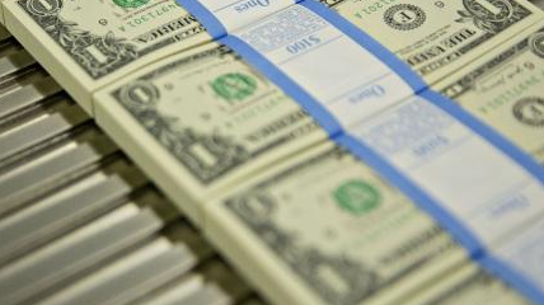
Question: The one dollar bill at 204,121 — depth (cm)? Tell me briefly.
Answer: Somewhere near 54.3 centimeters.

